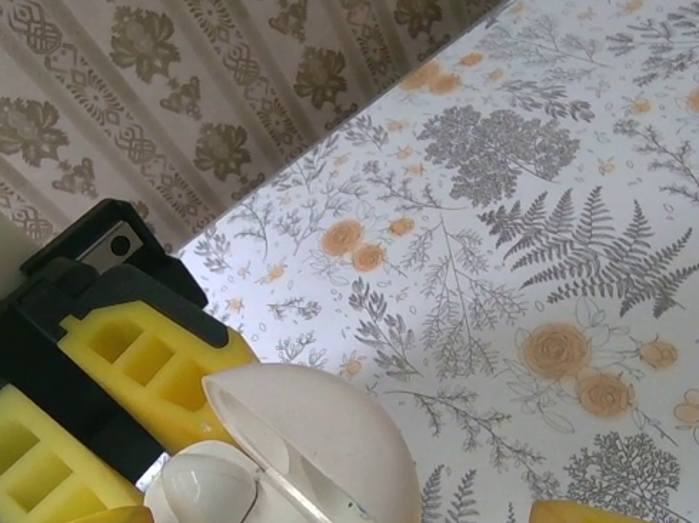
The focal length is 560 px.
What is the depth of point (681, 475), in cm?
28.4
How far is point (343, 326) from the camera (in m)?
0.44
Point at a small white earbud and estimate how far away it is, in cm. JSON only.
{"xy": [209, 490], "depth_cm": 9.2}
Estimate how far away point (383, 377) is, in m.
0.40
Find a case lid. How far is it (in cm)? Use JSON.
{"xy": [320, 436], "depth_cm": 8.2}
